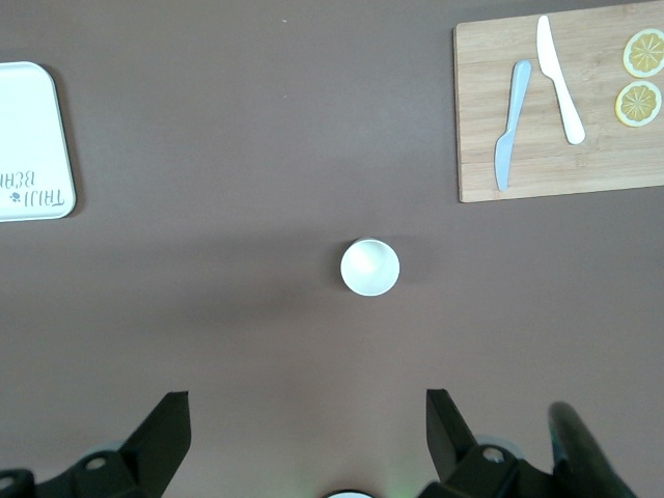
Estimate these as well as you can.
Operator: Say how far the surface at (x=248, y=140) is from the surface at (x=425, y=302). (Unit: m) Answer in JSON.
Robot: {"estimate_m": 0.359}
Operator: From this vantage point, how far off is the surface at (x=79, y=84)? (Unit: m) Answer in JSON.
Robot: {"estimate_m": 0.571}
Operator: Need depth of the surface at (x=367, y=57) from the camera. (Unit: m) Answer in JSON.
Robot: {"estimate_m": 0.552}
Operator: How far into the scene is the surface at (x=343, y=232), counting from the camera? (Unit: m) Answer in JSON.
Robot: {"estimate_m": 0.602}
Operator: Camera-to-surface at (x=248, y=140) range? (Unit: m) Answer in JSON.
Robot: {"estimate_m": 0.580}
